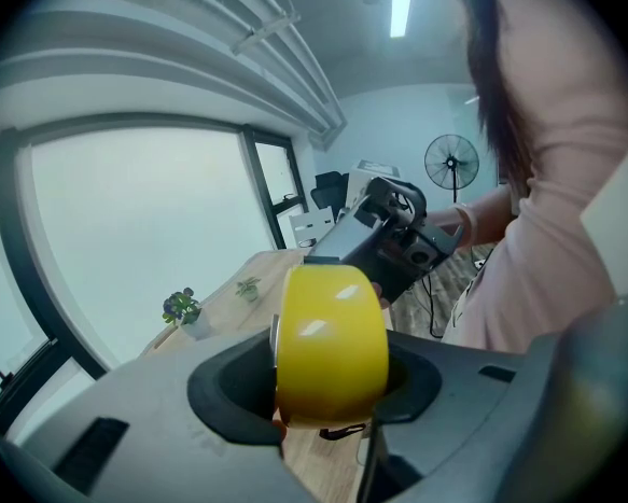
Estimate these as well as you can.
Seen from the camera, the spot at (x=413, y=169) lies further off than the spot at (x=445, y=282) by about 1.05 metres.
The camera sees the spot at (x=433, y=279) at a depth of 1.35 metres.
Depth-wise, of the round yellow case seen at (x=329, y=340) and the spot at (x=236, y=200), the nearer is the round yellow case seen at (x=329, y=340).
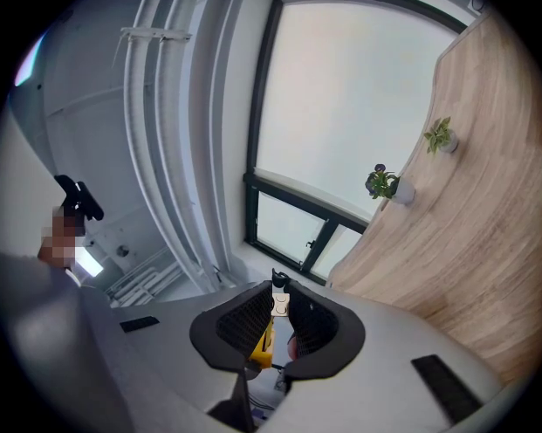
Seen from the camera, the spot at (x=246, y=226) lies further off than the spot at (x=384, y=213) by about 1.21 metres.
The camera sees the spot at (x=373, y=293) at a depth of 0.28 metres.
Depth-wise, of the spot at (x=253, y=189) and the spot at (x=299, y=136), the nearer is the spot at (x=299, y=136).
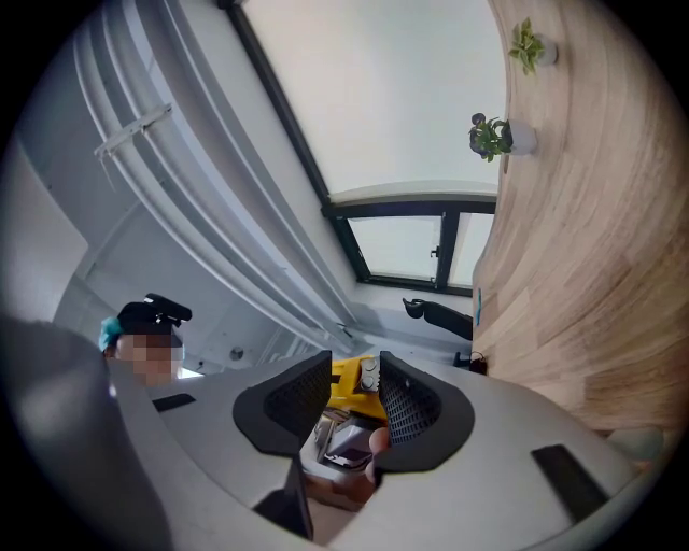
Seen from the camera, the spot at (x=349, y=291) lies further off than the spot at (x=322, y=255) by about 0.47 metres.
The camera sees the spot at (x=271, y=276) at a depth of 1.08 metres.
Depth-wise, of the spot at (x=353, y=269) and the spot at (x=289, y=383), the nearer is the spot at (x=289, y=383).
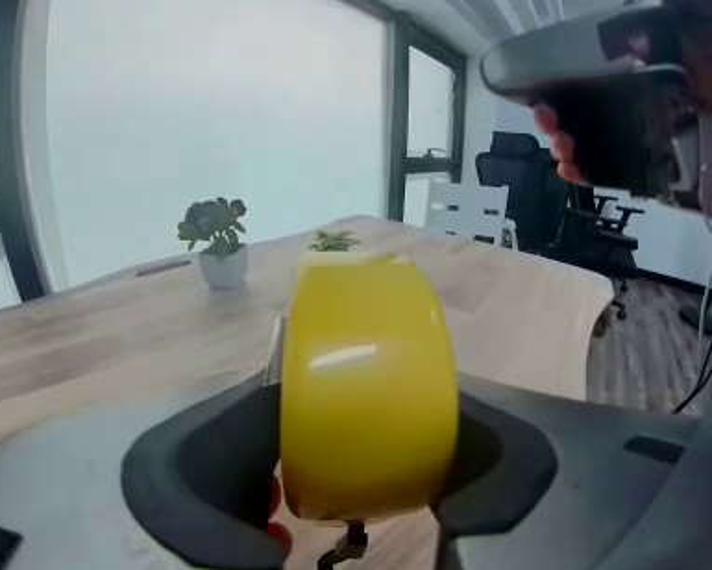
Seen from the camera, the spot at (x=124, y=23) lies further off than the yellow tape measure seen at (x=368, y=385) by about 0.36 metres.
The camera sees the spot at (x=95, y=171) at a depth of 0.57 metres.
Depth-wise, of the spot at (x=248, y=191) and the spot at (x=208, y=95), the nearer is the spot at (x=208, y=95).
